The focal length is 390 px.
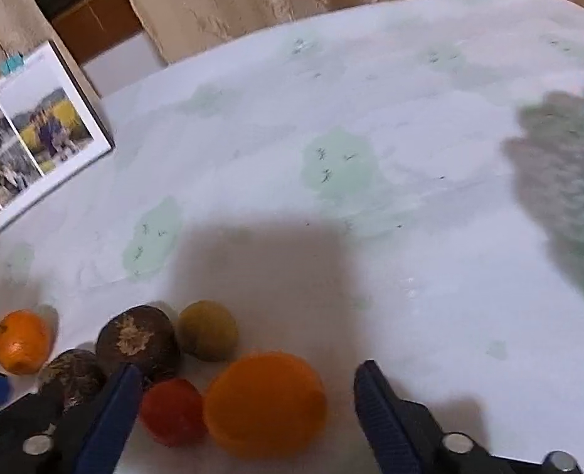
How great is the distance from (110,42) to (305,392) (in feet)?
2.472

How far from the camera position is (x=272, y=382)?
0.113m

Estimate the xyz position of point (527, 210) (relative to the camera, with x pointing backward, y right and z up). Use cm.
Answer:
(-16.1, 11.5, 1.5)

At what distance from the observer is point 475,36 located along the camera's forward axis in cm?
30.3

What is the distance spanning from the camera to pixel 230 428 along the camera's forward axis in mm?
110

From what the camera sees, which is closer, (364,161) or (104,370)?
(104,370)

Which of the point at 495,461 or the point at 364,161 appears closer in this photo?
the point at 495,461

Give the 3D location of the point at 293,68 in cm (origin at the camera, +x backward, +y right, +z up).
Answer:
(-34.4, 0.5, 16.1)

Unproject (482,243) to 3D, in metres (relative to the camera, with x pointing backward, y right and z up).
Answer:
(-0.158, 0.086, -0.001)

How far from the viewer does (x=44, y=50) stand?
0.982 ft

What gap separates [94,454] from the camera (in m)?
0.068

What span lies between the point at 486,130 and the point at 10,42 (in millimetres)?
705

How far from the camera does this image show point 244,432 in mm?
108

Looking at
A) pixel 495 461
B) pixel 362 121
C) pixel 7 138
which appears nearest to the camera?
pixel 495 461

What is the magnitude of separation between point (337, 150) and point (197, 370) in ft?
0.503

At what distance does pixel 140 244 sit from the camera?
23.3cm

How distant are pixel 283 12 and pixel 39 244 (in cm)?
46.4

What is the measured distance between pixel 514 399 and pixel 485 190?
106 millimetres

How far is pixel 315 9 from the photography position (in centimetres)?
61.3

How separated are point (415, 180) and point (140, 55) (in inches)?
26.29

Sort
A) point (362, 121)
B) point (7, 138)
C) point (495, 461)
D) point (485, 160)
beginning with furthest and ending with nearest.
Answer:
1. point (7, 138)
2. point (362, 121)
3. point (485, 160)
4. point (495, 461)

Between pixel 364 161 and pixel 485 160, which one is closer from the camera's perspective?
pixel 485 160

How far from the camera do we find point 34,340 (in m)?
0.177
